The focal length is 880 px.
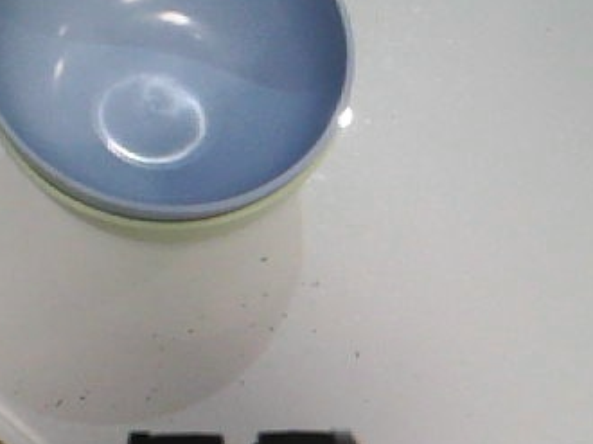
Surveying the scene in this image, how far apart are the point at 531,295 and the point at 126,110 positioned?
7.08 inches

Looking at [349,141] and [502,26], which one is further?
[502,26]

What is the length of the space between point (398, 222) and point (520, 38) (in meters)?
0.112

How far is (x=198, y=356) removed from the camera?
337mm

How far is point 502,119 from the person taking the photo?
39.9cm

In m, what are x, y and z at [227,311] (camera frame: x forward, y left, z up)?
(0.346, 0.027, -0.035)

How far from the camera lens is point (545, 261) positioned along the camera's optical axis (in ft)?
1.219

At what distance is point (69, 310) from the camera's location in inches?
13.33

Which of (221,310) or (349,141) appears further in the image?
(349,141)

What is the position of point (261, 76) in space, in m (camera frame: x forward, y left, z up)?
(0.360, 0.014, 0.059)

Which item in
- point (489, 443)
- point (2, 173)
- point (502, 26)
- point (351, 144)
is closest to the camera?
point (489, 443)

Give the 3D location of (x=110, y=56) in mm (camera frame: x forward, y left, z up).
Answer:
(360, 76, 67)

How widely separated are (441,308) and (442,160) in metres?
0.067

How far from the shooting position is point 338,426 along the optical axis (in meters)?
0.332

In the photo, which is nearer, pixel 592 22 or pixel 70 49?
pixel 70 49

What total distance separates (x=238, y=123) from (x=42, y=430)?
0.142m

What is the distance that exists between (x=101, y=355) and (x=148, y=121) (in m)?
0.097

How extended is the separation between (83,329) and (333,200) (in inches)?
4.56

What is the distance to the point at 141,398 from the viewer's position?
328 millimetres

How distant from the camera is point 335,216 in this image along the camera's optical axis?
36.9 centimetres

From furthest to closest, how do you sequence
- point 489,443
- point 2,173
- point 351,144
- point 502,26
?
point 502,26, point 351,144, point 2,173, point 489,443

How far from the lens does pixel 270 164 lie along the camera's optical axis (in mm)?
331

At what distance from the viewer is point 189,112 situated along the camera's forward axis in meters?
0.364
